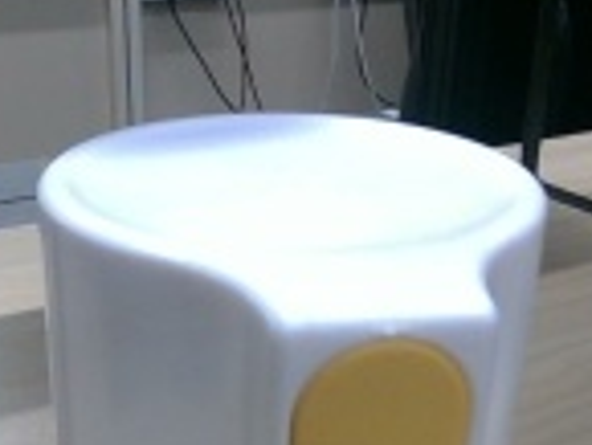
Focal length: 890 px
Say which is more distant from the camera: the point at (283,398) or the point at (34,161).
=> In terms of distance to the camera, between the point at (283,398) and the point at (34,161) the larger belongs to the point at (34,161).
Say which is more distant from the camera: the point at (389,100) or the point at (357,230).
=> In terms of distance to the camera, between the point at (389,100) and the point at (357,230) the larger belongs to the point at (389,100).
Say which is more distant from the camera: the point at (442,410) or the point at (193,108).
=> In terms of distance to the camera, between the point at (442,410) and the point at (193,108) the larger belongs to the point at (193,108).
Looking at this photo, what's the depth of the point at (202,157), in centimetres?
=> The scene depth at the point at (202,157) is 12cm.
